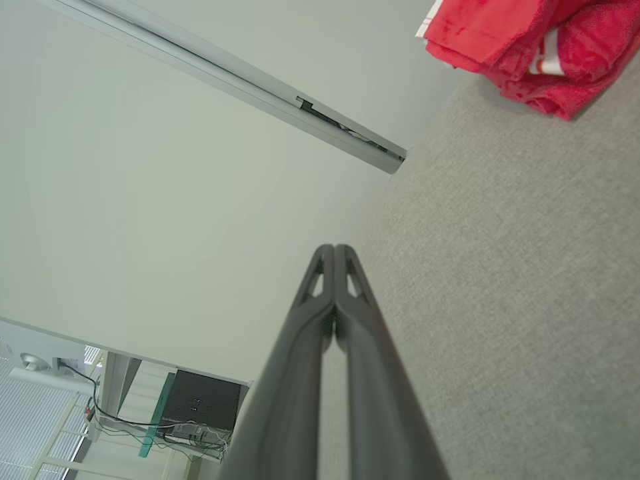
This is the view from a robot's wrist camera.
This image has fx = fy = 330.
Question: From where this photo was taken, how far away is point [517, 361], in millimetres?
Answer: 165

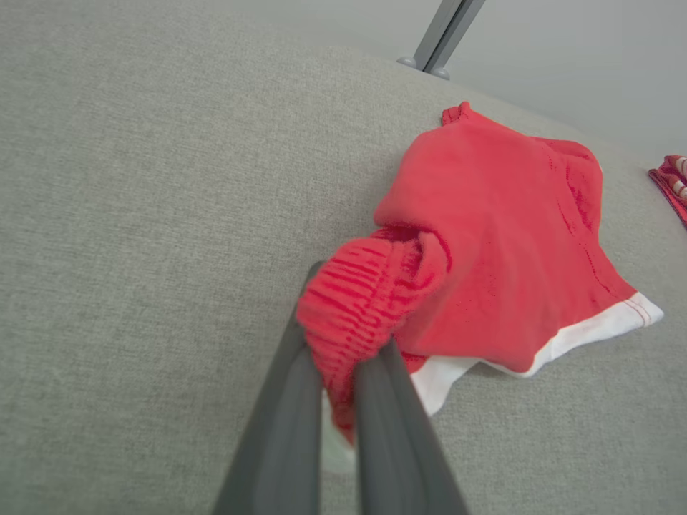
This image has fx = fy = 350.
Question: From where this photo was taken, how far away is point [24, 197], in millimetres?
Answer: 167

